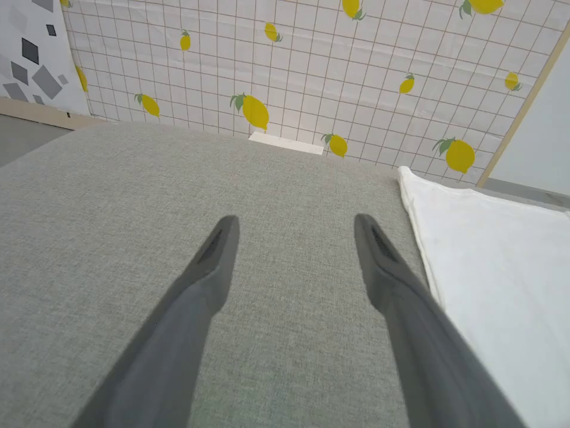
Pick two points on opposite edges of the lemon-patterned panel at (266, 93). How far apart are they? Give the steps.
True size ≈ 127.8 cm
Edges: (89, 93), (530, 93)
Size in pixels = 530 - 89 = 441 px
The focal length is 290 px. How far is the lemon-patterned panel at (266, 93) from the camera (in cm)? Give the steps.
Distance from the camera = focal length * true size / size in pixels = 290 * 127.8 / 441 = 84.0 cm
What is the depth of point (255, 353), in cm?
15.7
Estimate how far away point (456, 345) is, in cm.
6.8
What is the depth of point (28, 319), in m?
0.159
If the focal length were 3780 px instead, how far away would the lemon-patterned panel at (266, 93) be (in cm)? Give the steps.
Distance from the camera = focal length * true size / size in pixels = 3780 * 127.8 / 441 = 1095.4 cm
